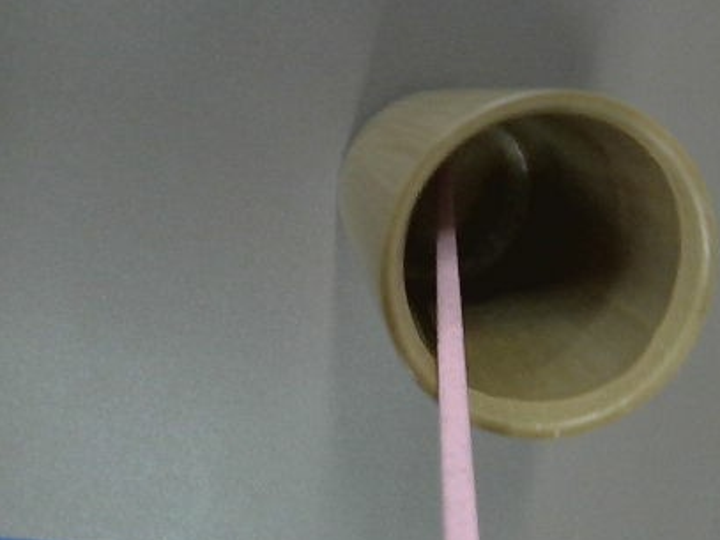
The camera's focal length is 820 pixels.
**Are the camera and the tan bamboo cup @ (660,347) separated by more than 10 inches? True or false?**
False.

**Are the camera and the surface at (719,445) separated by more than 6 inches? True or false?**
True.

**Are the camera and the pale pink chopstick @ (457,434) separated by more than 20 inches? True or false?**
False.

